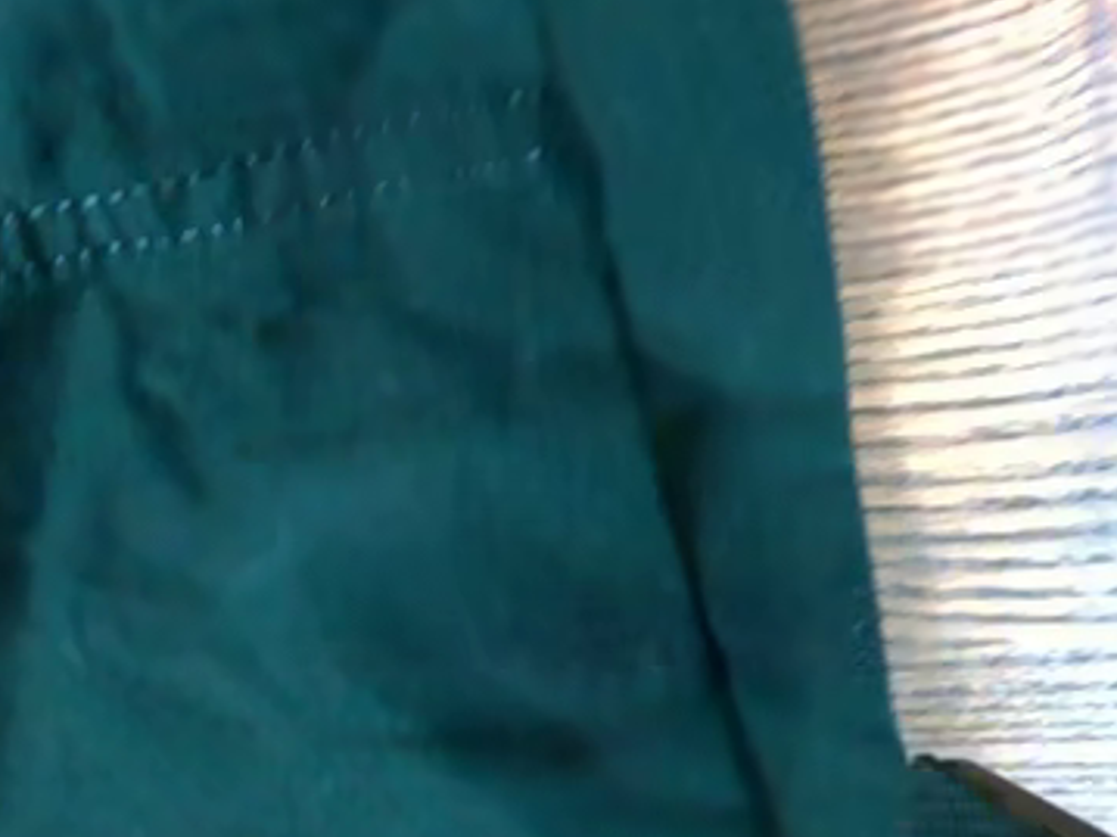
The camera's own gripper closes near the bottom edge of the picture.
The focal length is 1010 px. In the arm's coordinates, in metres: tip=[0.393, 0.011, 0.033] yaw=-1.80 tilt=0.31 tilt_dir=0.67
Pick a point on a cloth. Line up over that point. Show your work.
Cloth: at (166, 499)
Spot straight below the gripper: (526, 596)
Error right in the picture ≈ -0.059 m
Error up in the picture ≈ 0.008 m
Picture right, in the arm's axes = (cos(yaw), sin(yaw)) = (cos(-1.80), sin(-1.80)) = (-0.227, -0.974)
Picture up, in the arm's axes = (-sin(yaw), cos(yaw)) = (0.974, -0.227)
Move = error right * picture right + error up * picture up = -0.059 * (-0.227, -0.974) + 0.008 * (0.974, -0.227) = (0.021, 0.056) m
Goal = tip + move = (0.393, 0.011) + (0.021, 0.056) = (0.414, 0.067) m
Distance to move = sqrt(0.021^2 + 0.056^2) = 0.060 m
Lined up before moving (within 0.02 m)? 0.060 >= 0.02, so no
